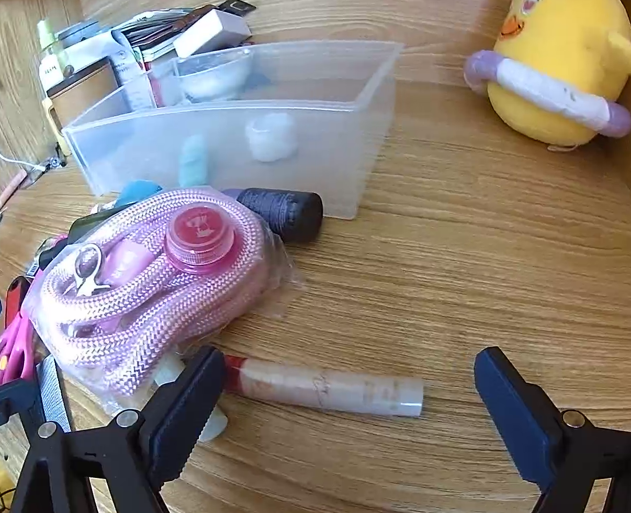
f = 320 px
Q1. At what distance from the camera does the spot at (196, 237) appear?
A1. Approximately 13.2 cm

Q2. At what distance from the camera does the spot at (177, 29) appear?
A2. Approximately 28.5 cm

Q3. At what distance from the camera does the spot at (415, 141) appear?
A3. Approximately 24.3 cm

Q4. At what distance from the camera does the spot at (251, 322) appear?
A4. Approximately 14.9 cm

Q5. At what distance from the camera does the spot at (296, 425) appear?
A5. Approximately 11.3 cm

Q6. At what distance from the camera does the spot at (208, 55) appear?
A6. Approximately 28.2 cm

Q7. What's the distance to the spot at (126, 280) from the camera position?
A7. Approximately 12.2 cm

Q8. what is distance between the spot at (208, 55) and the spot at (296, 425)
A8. Approximately 34.2 cm

